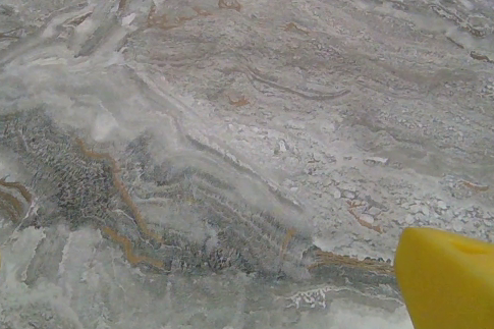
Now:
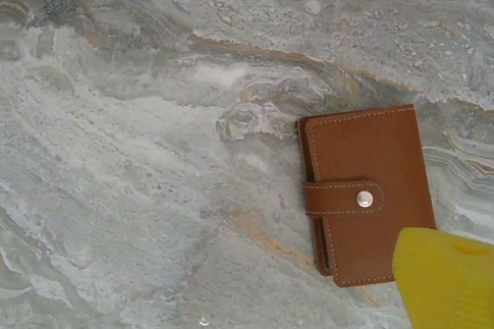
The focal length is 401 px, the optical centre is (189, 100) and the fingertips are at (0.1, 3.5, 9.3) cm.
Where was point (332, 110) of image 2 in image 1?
out of view
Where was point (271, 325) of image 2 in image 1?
out of view
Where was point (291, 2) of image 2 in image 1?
[472, 192]
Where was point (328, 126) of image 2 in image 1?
out of view
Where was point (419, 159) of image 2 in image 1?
out of view
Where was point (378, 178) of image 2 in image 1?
out of view
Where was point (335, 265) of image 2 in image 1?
out of view
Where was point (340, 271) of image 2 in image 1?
out of view
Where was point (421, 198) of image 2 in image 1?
out of view
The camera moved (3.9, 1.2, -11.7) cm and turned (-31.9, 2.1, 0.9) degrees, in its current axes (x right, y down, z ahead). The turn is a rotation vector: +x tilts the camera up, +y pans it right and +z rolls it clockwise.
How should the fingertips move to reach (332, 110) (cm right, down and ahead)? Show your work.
Match in image 1: out of view, so can't triangulate
Depth ≈ 27.3 cm
Right of the camera = (x - centre x) · depth / focal length = (332 - 189) · 27.3 / 401 = 9.7 cm
Down from the camera = (y - centre y) · depth / focal length = (110 - 100) · 27.3 / 401 = 0.7 cm
Offset = (right, down, depth) - fingertips = (9.7, 0.7, 27.3) - (0.1, 3.5, 9.3) = (9.6, -2.8, 18.0) cm
Would closing now pinch that exact spot? no
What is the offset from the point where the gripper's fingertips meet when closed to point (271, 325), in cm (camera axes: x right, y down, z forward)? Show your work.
Match in image 1: out of view, so can't triangulate
Depth ≈ 26.0 cm
Right of the camera ≈ 5.4 cm
Down from the camera ≈ 14.8 cm
Offset = (right, down, depth) - fingertips = (5.4, 14.8, 26.0) - (0.1, 3.5, 9.3) = (5.3, 11.3, 16.7) cm
Would closing now pinch that exact spot? no
